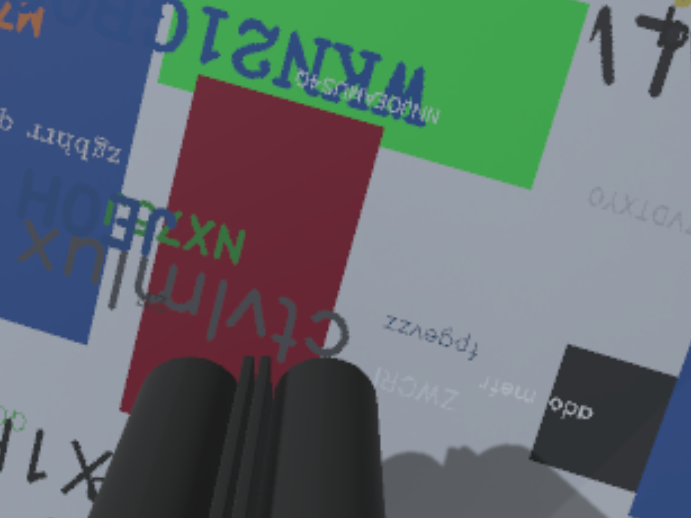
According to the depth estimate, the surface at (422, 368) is 14.0 centimeters from the camera.
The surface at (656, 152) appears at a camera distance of 13.0 centimeters.
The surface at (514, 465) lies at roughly 14.0 centimeters from the camera.
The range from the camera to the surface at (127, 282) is 14.4 centimeters.
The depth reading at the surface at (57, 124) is 14.1 centimeters.
